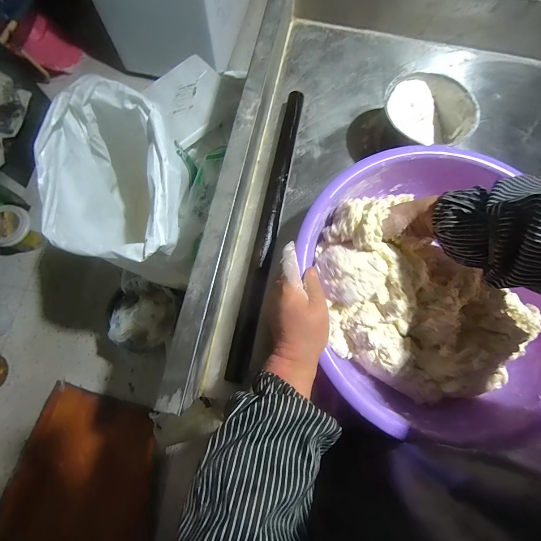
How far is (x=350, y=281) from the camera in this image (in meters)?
0.349

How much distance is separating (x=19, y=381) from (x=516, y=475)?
58.04 inches

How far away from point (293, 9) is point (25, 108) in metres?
1.268

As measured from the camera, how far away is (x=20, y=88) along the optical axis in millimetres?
1184

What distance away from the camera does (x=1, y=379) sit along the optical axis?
1.064 m

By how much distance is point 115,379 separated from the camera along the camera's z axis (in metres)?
1.108

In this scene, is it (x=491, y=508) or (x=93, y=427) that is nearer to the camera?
(x=491, y=508)

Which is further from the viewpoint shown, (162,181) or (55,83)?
(55,83)

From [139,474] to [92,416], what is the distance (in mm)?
273

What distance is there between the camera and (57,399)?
106.4 centimetres

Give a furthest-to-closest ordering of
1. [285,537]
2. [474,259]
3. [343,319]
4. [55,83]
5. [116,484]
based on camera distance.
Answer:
[55,83], [116,484], [343,319], [474,259], [285,537]

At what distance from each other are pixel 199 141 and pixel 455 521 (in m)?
0.815

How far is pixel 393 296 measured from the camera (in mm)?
353

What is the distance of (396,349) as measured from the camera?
357 millimetres

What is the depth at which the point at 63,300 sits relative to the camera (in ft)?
3.686

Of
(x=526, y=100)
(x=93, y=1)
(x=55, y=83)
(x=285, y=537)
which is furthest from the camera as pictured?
(x=55, y=83)

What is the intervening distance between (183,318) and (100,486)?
1109 mm

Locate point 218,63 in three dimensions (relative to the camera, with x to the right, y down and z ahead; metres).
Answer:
(-0.236, -0.936, 1.280)

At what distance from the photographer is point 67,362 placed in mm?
1108

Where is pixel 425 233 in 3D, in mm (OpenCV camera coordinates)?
(189, -45, 346)

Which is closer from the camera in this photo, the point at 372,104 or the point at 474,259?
the point at 474,259

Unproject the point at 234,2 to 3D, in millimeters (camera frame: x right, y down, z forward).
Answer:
(-160, -1208, 1274)

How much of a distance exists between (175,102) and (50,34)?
4.114 ft
